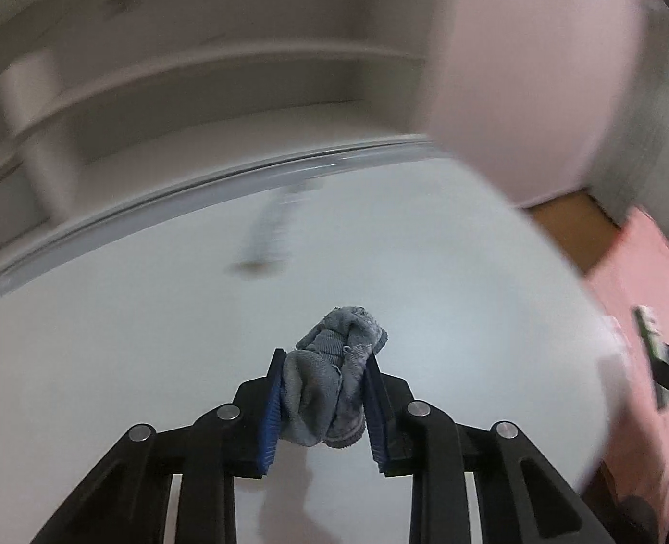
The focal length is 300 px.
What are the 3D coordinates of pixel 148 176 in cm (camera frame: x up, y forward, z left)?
(11.2, 27.6, 21.1)

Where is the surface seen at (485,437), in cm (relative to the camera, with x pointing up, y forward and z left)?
(-4.6, 6.6, -4.3)

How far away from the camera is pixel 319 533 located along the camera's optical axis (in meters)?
0.111

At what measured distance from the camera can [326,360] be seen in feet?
0.335

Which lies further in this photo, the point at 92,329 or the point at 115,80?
the point at 115,80

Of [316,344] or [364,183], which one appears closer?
[316,344]

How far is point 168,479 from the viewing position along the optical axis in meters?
0.056

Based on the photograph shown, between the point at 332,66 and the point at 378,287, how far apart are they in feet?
1.289

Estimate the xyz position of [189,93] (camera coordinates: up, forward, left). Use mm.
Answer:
(255, 323, 200)

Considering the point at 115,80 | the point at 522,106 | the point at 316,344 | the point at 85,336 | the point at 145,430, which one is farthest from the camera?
the point at 522,106

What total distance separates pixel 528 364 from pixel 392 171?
0.803 feet

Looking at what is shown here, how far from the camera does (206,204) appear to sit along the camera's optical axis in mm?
255

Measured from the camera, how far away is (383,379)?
0.092 m

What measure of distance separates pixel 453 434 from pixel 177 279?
20.6 cm

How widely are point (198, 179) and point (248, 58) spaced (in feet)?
0.445

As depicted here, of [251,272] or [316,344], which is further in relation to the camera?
[251,272]

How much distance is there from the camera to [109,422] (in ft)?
0.417

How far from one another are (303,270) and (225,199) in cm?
11.4

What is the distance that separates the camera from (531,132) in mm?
901

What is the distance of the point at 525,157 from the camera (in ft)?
3.367

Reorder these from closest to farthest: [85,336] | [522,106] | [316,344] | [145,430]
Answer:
[145,430]
[316,344]
[85,336]
[522,106]

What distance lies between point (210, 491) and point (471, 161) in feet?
3.421

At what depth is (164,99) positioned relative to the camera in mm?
308
